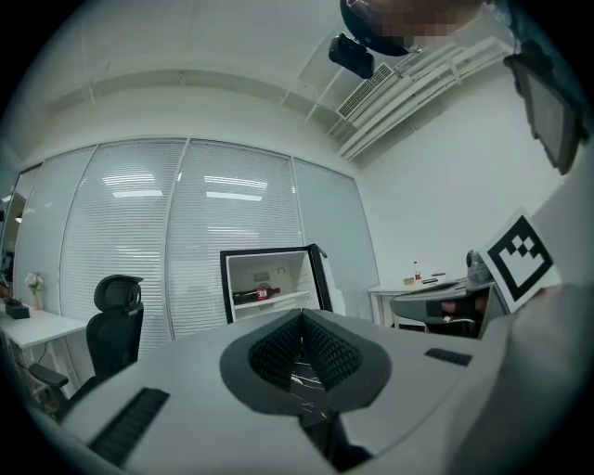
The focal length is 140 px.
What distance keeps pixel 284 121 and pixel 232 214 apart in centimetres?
166.9

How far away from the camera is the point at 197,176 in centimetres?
98.5

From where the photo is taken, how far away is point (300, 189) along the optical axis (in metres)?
1.459

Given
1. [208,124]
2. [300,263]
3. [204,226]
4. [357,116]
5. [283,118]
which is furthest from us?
[283,118]

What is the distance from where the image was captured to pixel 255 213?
1.154 m

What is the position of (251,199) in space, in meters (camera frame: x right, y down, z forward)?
(-0.422, -0.349, 1.169)

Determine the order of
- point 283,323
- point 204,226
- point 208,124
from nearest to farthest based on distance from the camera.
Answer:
point 283,323 < point 204,226 < point 208,124

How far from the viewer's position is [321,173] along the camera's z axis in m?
1.713

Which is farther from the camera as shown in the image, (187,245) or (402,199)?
(402,199)

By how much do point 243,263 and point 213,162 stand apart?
1.071 meters

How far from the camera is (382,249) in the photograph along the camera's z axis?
1.733 meters

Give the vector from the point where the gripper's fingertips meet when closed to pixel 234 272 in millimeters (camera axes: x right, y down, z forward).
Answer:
(-347, 117, 578)

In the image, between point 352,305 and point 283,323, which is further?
point 352,305

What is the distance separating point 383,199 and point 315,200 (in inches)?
41.64

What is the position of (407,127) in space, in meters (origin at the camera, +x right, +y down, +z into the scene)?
(1.569, -1.628, 1.403)

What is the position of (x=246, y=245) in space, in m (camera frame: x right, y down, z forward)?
(-0.410, 0.043, 1.051)

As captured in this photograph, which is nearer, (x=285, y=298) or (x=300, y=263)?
(x=285, y=298)

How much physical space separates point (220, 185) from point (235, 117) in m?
1.061

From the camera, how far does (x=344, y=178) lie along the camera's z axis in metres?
1.928

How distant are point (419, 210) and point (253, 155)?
1981 mm

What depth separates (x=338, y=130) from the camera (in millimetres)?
2002

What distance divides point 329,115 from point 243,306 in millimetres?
2860

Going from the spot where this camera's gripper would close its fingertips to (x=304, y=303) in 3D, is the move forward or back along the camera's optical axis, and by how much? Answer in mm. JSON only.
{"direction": "forward", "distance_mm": 600}

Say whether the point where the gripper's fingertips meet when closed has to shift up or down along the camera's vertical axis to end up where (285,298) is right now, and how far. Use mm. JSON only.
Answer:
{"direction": "down", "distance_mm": 225}

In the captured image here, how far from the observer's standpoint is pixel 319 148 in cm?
184.5

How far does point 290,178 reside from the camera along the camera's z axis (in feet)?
4.748

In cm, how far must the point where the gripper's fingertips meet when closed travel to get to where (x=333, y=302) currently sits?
61.9
